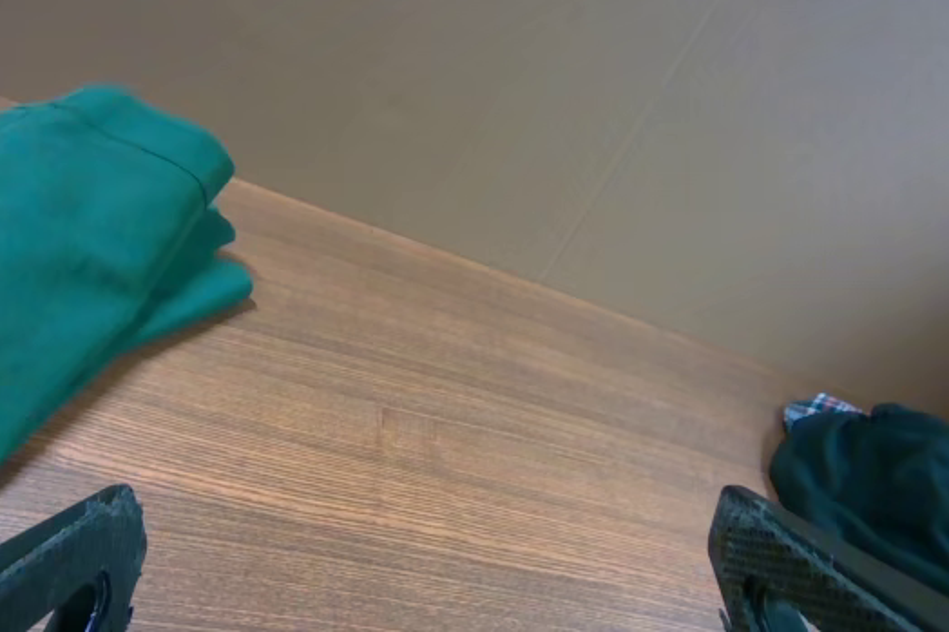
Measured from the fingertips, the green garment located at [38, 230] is 29.3 centimeters away.
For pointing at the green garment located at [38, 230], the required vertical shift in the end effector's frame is down.
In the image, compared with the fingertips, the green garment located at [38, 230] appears higher.
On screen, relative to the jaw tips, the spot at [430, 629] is lower.
